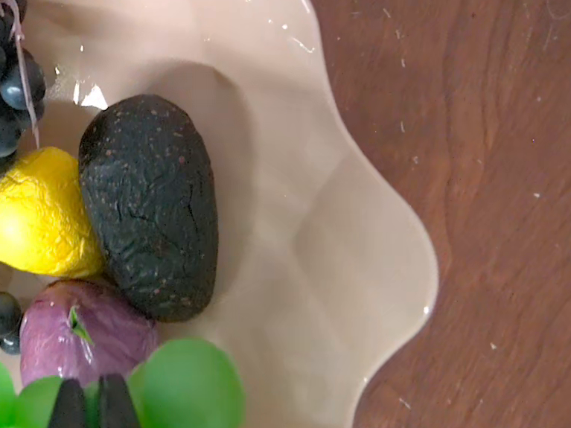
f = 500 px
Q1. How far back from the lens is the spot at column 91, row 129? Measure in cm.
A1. I'd say 18.6 cm.

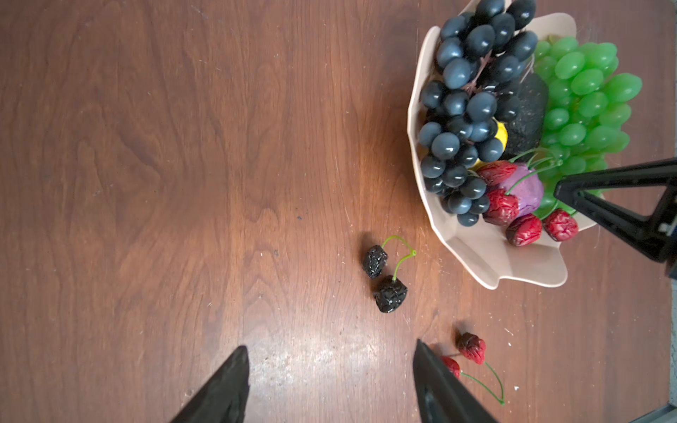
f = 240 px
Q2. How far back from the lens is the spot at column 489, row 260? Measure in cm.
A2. I'd say 22.4 cm.

